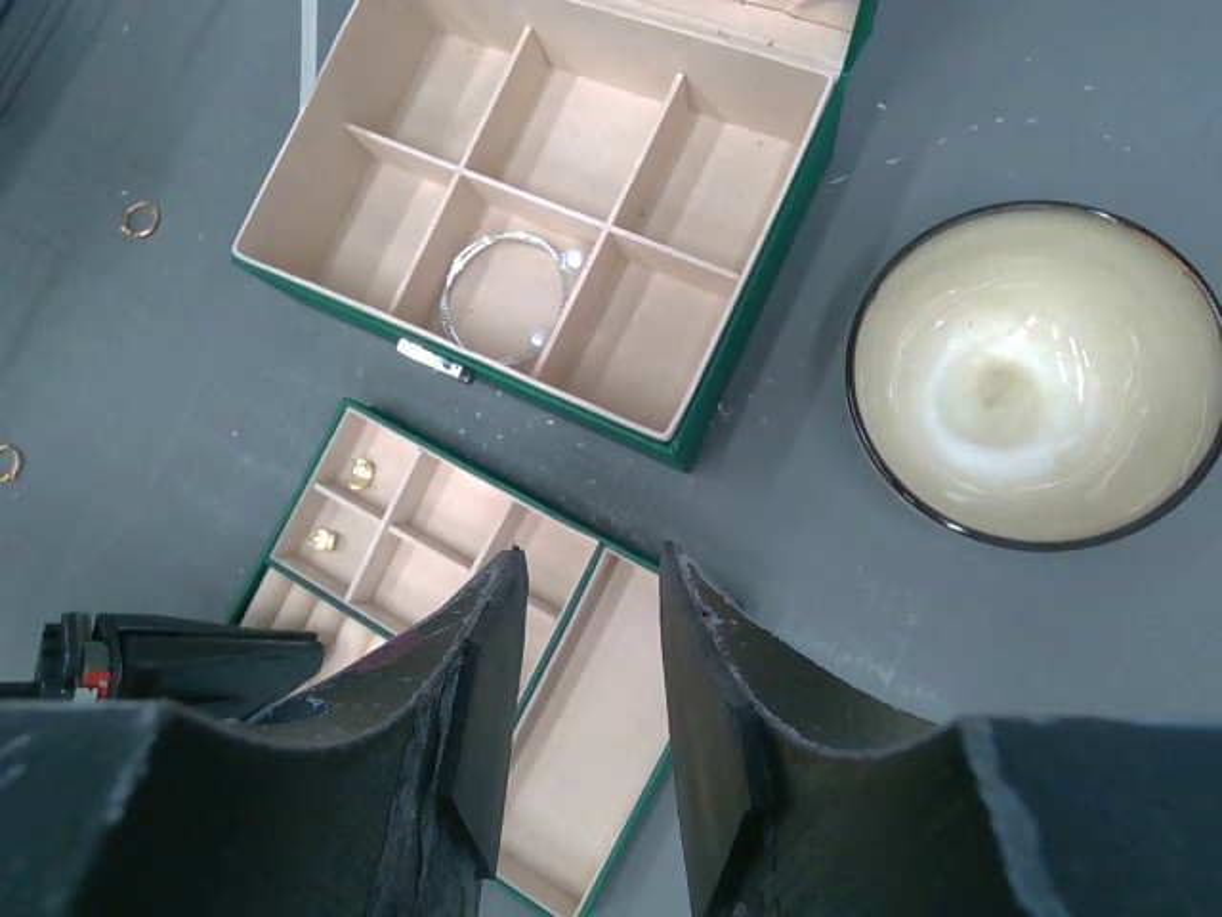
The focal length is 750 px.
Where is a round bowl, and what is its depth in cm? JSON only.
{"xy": [1032, 373], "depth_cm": 31.5}
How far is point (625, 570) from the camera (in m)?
0.345
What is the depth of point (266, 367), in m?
0.401
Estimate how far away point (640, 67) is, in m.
0.351
